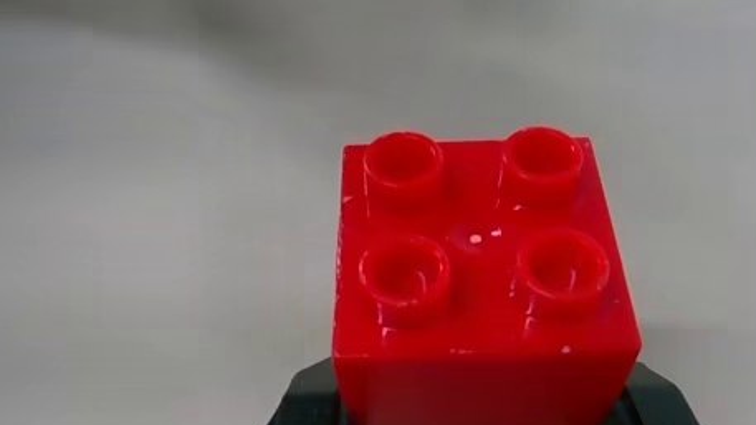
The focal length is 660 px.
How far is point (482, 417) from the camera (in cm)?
7.7
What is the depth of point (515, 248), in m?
0.073
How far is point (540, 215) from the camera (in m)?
0.076
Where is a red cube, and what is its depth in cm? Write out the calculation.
Pixel: (488, 343)
Opposite edges: (336, 312), (630, 301)
Apparent size = sqrt((630 - 336)^2 + (312 - 301)^2) = 294 px
Real size: about 3.1 cm
Distance from the camera = focal length * real size / apparent size = 660 * 3.1 / 294 = 7.0 cm
